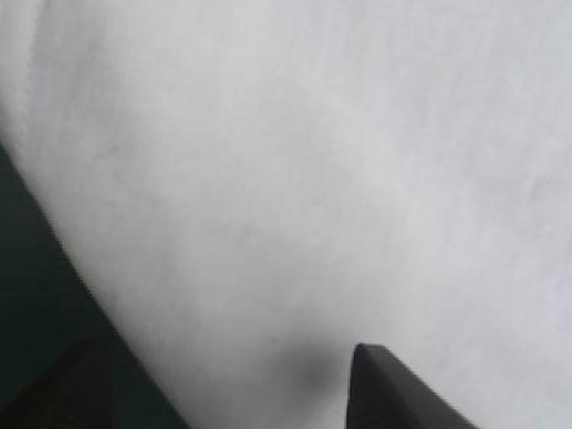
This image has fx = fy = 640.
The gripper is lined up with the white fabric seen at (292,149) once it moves 1 centimeter right and 4 centimeters up.
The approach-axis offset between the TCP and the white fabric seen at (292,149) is 2 centimeters.
